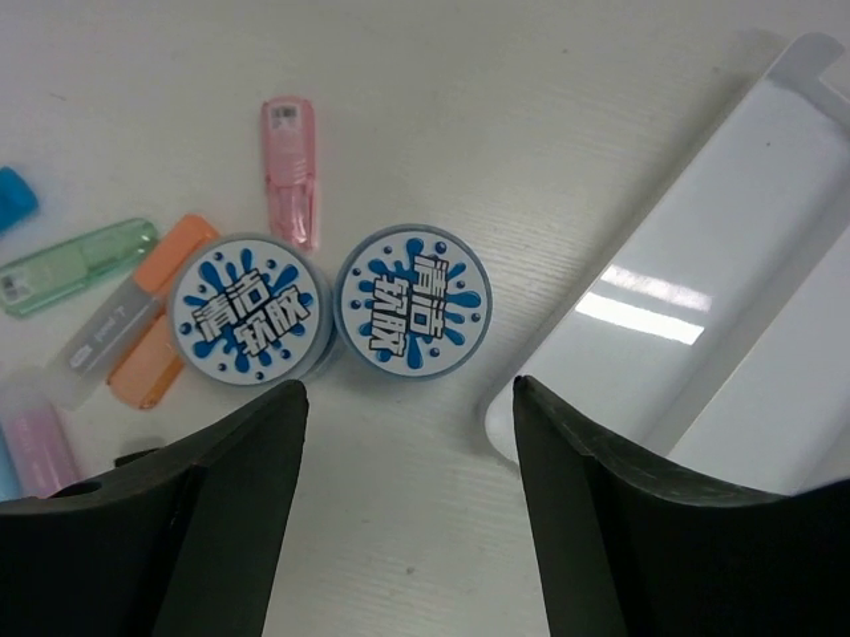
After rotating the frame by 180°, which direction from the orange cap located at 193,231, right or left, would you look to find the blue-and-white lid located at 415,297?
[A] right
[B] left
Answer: B
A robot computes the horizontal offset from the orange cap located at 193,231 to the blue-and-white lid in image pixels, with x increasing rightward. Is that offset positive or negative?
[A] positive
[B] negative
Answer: A
